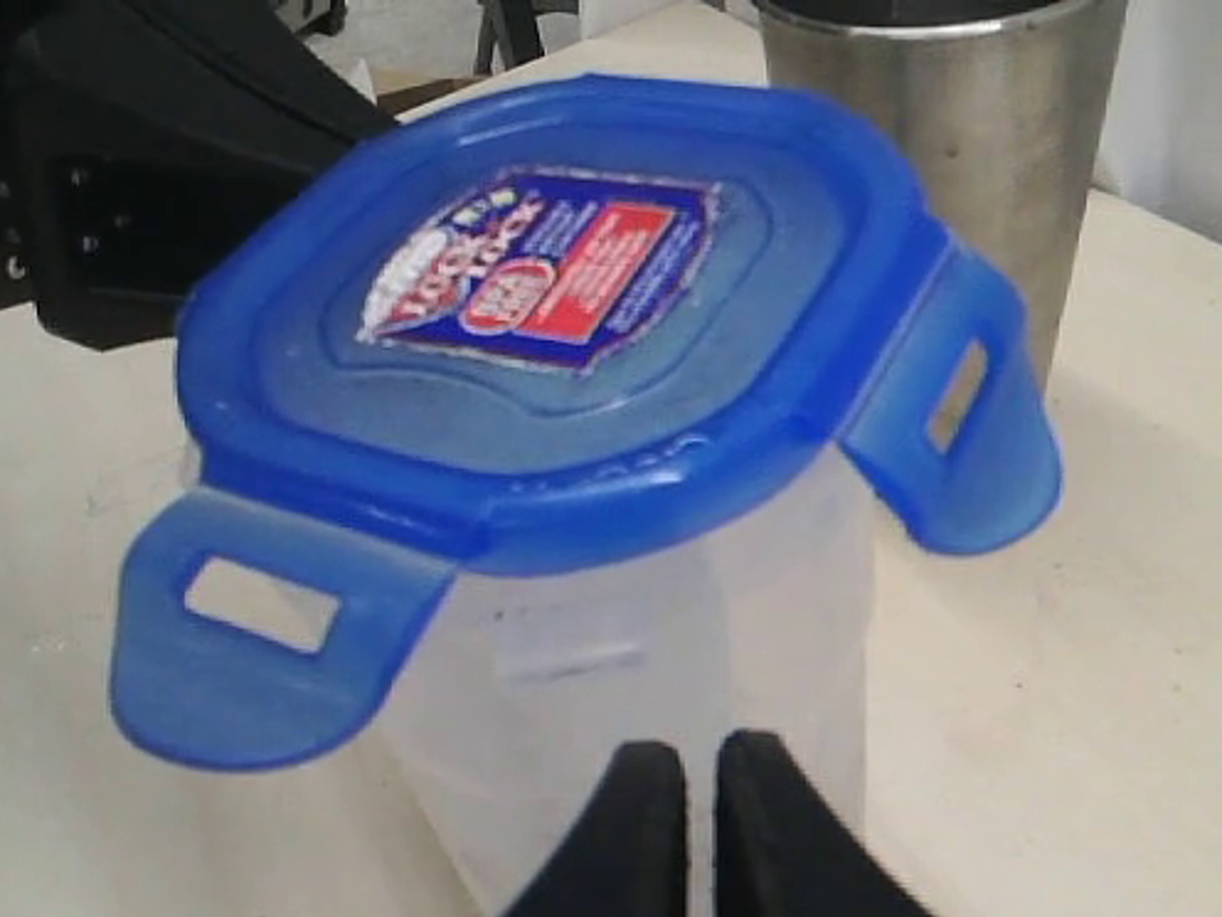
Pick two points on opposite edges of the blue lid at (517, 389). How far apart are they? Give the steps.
True size: about 8.5 cm
Endpoints: (195, 488), (966, 253)
Size in the image = sqrt((966 - 195)^2 + (488 - 253)^2) = 806 px
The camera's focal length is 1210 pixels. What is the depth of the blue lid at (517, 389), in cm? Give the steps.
Distance from the camera = focal length * true size / size in the image = 1210 * 8.5 / 806 = 12.8 cm
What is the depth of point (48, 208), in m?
0.170
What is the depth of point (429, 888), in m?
0.277
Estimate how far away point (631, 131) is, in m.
0.152
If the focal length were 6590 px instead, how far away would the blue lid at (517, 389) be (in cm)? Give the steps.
Distance from the camera = focal length * true size / size in the image = 6590 * 8.5 / 806 = 69.5 cm
